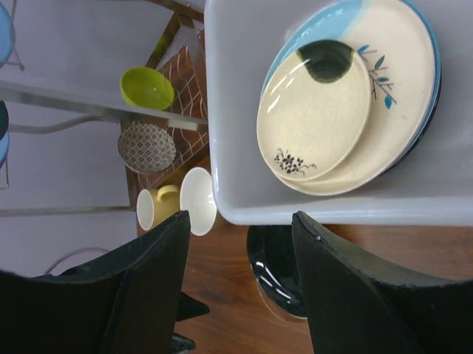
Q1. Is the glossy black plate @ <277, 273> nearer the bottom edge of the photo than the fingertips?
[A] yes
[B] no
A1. [A]

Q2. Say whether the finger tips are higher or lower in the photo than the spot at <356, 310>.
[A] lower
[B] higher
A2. [B]

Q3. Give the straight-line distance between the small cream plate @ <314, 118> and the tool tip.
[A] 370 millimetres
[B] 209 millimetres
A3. [B]

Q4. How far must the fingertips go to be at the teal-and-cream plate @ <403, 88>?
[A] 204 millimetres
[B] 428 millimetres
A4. [A]

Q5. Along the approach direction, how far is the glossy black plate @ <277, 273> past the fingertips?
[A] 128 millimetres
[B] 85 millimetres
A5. [B]

